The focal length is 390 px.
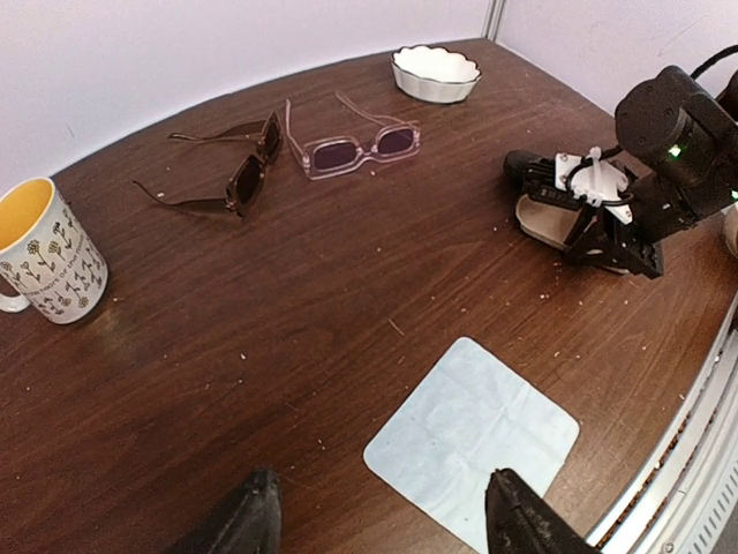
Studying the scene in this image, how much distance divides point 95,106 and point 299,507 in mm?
575

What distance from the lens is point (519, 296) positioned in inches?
14.03

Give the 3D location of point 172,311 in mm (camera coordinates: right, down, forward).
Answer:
(-188, 20, 319)

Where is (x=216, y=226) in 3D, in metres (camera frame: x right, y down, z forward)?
(-0.169, -0.064, 0.376)

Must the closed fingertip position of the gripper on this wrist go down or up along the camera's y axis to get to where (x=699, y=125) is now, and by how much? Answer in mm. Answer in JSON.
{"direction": "up", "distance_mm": 156}

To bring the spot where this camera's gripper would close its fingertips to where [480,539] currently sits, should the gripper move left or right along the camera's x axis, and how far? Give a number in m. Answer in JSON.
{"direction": "right", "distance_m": 0.073}

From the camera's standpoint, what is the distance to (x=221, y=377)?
0.954ft

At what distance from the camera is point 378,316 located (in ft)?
1.092

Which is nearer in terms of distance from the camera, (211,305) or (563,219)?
(211,305)

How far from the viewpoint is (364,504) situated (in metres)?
0.248

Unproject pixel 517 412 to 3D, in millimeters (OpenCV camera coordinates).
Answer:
(113, 101, 293)

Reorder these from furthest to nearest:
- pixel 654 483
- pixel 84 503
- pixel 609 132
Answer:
pixel 609 132 → pixel 654 483 → pixel 84 503

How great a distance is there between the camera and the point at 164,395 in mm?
277

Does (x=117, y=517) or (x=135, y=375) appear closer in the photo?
(x=117, y=517)

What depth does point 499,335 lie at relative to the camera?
1.087 feet

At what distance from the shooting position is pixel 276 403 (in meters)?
0.284

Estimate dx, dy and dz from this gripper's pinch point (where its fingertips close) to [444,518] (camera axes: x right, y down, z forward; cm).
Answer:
(4.6, 11.4, 15.2)

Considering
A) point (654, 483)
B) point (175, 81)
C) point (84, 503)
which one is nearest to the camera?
point (84, 503)

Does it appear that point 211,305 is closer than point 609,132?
Yes

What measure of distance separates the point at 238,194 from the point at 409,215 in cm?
17.9

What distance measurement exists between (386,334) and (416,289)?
5.4 cm

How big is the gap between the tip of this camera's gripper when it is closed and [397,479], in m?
0.188

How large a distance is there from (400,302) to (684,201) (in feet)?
0.843

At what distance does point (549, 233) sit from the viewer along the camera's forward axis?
1.273 ft

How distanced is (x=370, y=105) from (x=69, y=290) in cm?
44.8

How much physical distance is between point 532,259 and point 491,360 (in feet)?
0.424

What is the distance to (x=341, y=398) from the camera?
29.1cm
